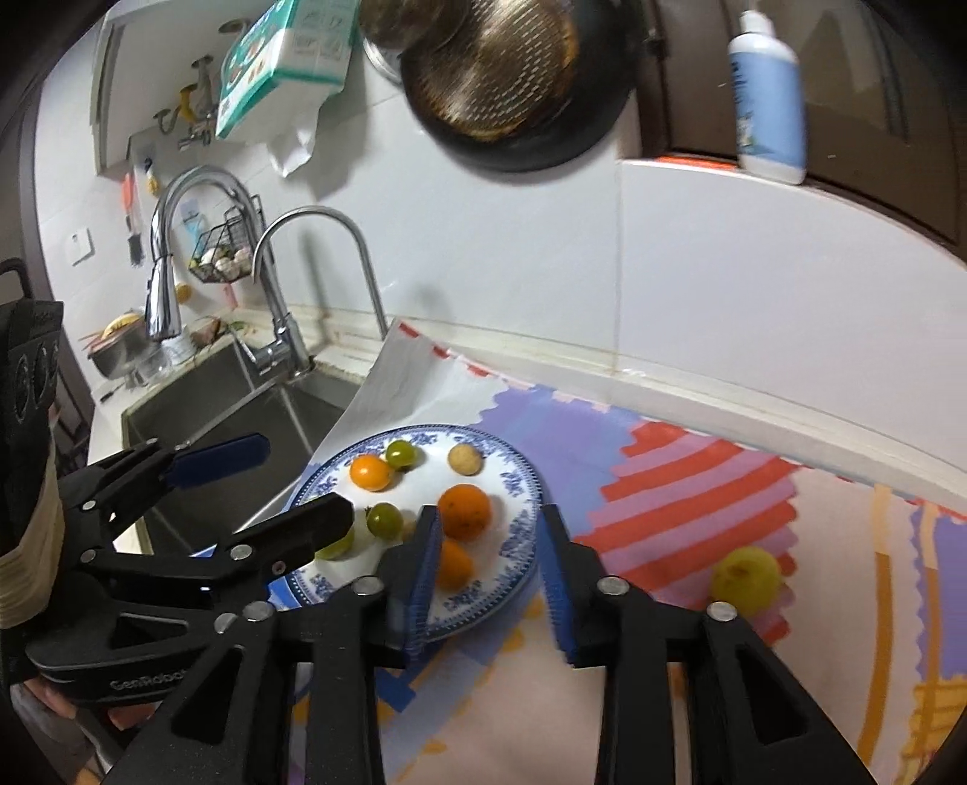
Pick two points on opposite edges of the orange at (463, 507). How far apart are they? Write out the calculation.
Real span ≈ 4.1 cm
Endpoints: (458, 484), (472, 539)
Span in the image = √((472 − 458)² + (539 − 484)²) = 57 px
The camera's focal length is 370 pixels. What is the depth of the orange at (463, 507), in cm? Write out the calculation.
Distance from the camera = focal length × real span ÷ span in the image = 370 × 4.1 ÷ 57 = 26.6 cm
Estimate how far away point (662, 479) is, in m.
0.295
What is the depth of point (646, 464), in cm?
31.2
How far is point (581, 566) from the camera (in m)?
0.082
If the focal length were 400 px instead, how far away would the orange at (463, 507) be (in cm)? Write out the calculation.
Distance from the camera = focal length × real span ÷ span in the image = 400 × 4.1 ÷ 57 = 28.8 cm
